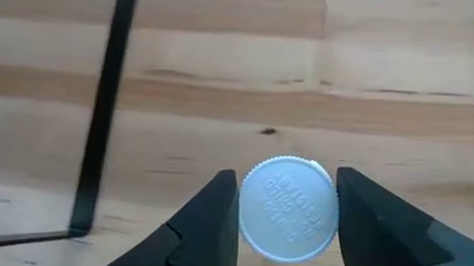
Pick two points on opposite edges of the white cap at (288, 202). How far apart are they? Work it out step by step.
Physical size ≈ 2.6 cm
Opposite edges: (288, 156), (288, 261)
Apparent size = 261 - 156 = 105 px
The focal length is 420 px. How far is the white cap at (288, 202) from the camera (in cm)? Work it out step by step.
Depth = focal length × physical size / apparent size = 420 × 2.6 / 105 = 10.4 cm
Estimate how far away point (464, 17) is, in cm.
20.2
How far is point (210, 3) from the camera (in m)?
0.218
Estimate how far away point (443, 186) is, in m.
0.184
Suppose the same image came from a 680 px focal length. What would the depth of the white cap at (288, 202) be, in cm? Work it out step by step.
Depth = focal length × physical size / apparent size = 680 × 2.6 / 105 = 16.8 cm
